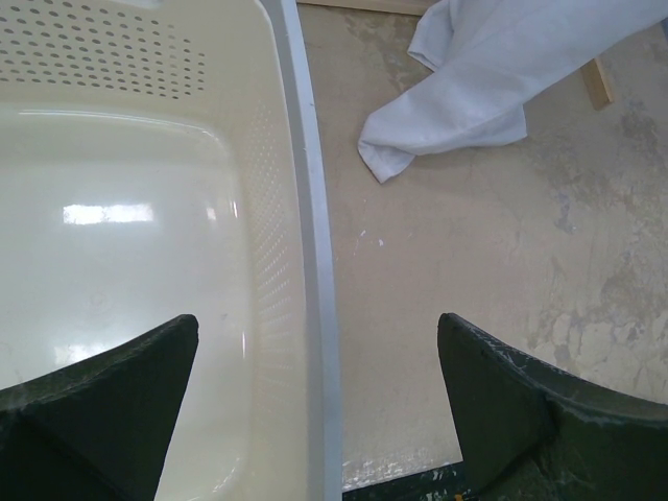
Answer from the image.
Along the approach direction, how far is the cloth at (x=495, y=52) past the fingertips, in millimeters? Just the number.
273

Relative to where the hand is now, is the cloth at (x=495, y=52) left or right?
right

